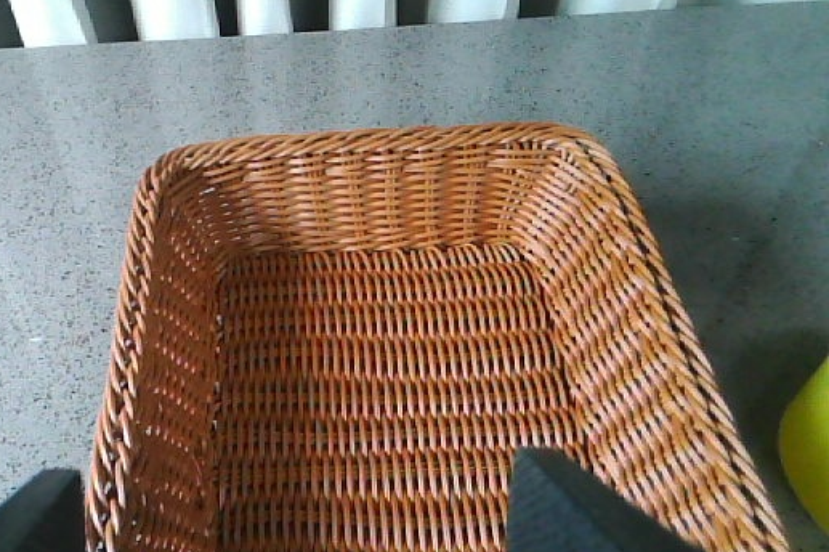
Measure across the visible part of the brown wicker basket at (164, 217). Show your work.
Actual size ≈ 24.5 cm
Opposite edges: (98, 426), (733, 426)
Apparent size = 733 - 98 = 635 px
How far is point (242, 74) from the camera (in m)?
0.576
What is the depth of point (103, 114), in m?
0.550
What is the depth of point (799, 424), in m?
0.353
